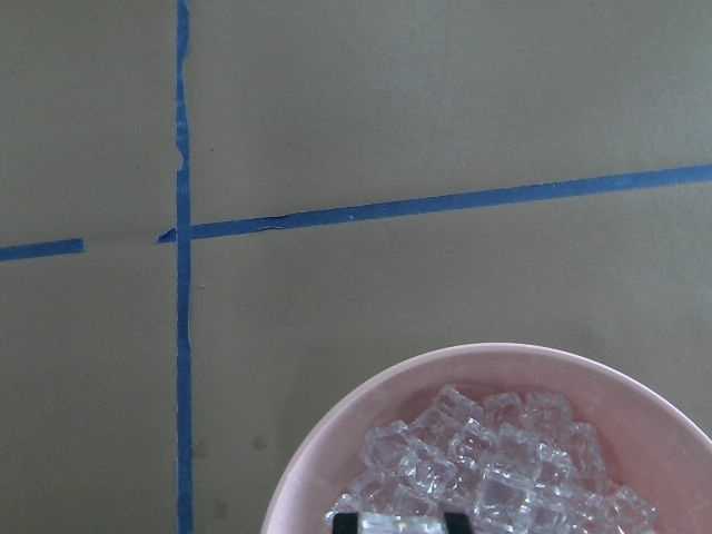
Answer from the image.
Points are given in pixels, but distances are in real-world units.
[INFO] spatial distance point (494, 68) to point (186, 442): 31.4cm
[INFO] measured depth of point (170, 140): 36.3cm
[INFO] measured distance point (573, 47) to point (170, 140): 28.1cm
